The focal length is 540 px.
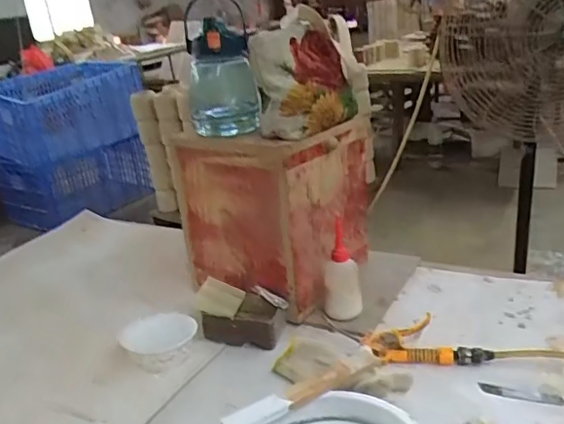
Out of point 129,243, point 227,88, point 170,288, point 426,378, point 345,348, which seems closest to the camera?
point 426,378

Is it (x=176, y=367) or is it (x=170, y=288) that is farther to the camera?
(x=170, y=288)

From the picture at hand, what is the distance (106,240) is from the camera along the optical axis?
4.367ft

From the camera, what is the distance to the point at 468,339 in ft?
2.763

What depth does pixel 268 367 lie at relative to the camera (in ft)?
2.720

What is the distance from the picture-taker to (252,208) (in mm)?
875

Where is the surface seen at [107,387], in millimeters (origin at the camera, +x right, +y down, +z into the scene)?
(-257, 258, 799)

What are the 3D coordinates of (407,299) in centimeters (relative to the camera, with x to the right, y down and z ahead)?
(22.4, 15.5, 96.4)

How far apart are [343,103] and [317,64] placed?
0.083 metres

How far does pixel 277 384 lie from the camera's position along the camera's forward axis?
78.8 centimetres

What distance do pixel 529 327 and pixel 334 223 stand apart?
0.353 m

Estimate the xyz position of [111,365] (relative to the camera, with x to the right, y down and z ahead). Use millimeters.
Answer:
(-264, 237, 839)

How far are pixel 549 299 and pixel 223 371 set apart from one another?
55.2cm

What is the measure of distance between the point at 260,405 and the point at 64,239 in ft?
2.842

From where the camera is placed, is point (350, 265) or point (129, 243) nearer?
point (350, 265)

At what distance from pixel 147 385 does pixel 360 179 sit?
517 millimetres

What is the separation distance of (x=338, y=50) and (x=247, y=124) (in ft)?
0.636

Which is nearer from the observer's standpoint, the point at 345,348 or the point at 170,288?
the point at 345,348

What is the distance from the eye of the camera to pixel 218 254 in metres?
0.971

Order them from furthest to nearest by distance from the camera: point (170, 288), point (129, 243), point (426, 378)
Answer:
point (129, 243) → point (170, 288) → point (426, 378)

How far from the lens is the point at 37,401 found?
77.1 cm

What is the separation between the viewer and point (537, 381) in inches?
28.63

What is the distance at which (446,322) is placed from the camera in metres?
0.884
